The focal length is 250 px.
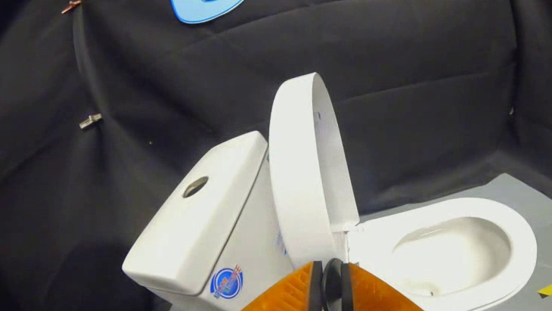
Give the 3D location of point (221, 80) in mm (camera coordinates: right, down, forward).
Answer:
(-199, -292, 809)

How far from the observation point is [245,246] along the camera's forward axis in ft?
0.965

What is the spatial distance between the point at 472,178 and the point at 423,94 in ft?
1.759

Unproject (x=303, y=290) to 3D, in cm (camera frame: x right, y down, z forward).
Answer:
(1.0, 7.7, 10.7)

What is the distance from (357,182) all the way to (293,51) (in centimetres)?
63.2

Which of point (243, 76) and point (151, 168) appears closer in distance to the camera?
point (243, 76)

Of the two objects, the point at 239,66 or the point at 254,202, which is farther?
the point at 239,66

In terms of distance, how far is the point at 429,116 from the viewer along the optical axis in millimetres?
770

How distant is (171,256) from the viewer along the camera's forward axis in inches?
8.45

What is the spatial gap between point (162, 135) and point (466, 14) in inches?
50.34

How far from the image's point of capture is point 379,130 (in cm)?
83.0

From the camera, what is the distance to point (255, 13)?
67.5 cm

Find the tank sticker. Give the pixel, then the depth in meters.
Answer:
(226, 283), 0.235 meters

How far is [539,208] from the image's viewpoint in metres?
0.510

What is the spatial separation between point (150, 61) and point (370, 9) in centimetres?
79.6

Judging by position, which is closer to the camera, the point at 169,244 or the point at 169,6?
the point at 169,244

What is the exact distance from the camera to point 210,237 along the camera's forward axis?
248mm

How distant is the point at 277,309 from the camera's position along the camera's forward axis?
90 mm
